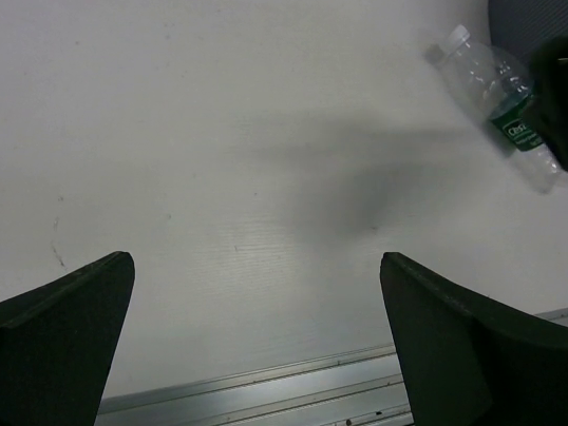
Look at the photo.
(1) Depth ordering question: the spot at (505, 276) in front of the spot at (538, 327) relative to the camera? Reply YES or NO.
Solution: NO
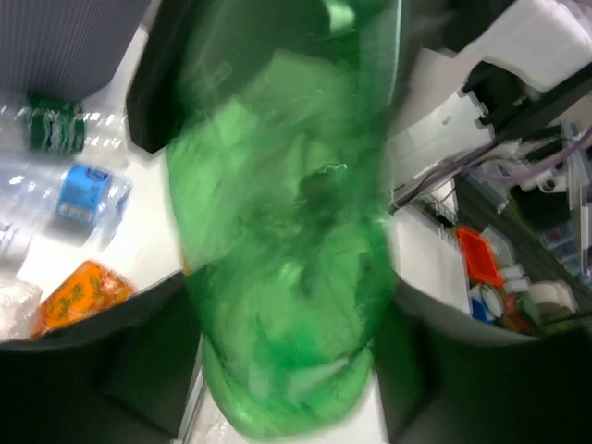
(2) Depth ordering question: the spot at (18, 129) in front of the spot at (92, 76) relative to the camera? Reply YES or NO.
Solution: YES
